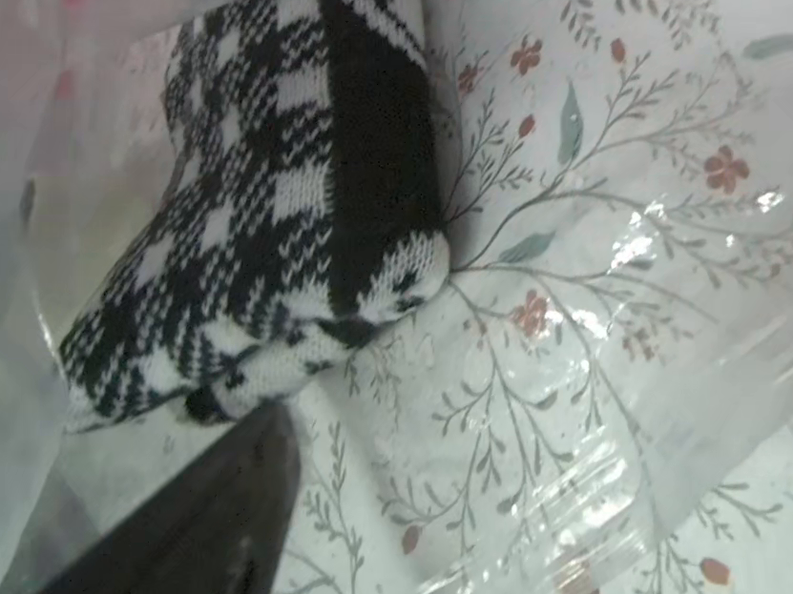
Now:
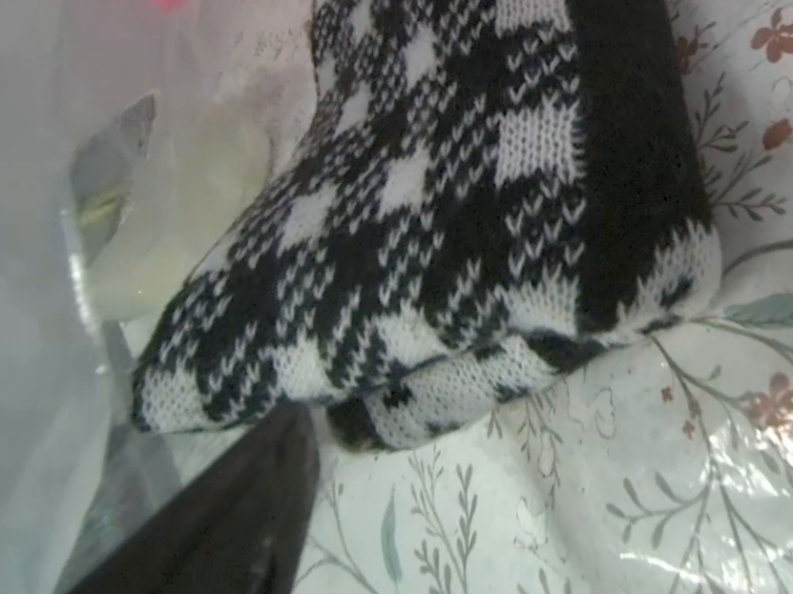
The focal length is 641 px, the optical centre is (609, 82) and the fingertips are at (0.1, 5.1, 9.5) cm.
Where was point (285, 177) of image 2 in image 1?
[145, 230]
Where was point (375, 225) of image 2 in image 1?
[197, 260]
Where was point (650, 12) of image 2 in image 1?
[399, 80]
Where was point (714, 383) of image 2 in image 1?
[494, 308]
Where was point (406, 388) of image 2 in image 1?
[240, 373]
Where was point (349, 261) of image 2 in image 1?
[181, 289]
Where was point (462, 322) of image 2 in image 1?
[258, 320]
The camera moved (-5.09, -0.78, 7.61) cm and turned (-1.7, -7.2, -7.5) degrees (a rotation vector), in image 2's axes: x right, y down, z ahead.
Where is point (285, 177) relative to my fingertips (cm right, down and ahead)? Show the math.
Match in image 1: (145, 230)
Lens distortion: small, but non-square pixels can throw off triangulation
Estimated depth ≈ 21.1 cm
Right of the camera ≈ -10.7 cm
Down from the camera ≈ 2.9 cm
From the fingertips = (right, down, depth) − fingertips = (-10.7, 2.9, 21.1) − (0.1, 5.1, 9.5) = (-10.8, -2.2, 11.6) cm
Would closing now pinch that exact spot? no
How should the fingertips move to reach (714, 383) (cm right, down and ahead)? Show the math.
Match in image 1: (494, 308)
Lens distortion: small
Without the rotation = (494, 308) rotated by (1.7, 7.2, 7.5) degrees = (550, 272)
Disparity in x = 550 − 714 = -164 px
Pixels from centre = 550 − 609 = -59 px
Depth = (focal length × move right − pixels from centre × move ahead) ÷ disparity = (641 × (-5.09) − (-59) × 7.61) ÷ (-164) = (-3262.69 − (-448.99)) ÷ (-164) = -2813.7 ÷ (-164) = 17.2 cm
Right of the camera ≈ 2.8 cm
Down from the camera ≈ 7.5 cm
From the fingertips = (right, down, depth) − fingertips = (2.8, 7.5, 17.2) − (0.1, 5.1, 9.5) = (2.7, 2.4, 7.7) cm
Would closing now pinch that exact spot? no
